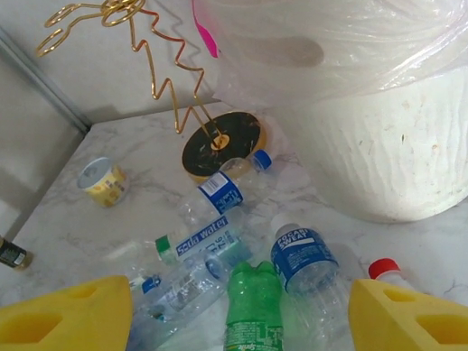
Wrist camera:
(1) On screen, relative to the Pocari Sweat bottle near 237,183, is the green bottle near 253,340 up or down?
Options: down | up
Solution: down
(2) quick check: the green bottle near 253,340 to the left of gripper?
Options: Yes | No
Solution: No
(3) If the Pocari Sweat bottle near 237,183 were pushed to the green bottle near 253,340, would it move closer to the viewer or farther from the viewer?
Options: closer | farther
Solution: closer
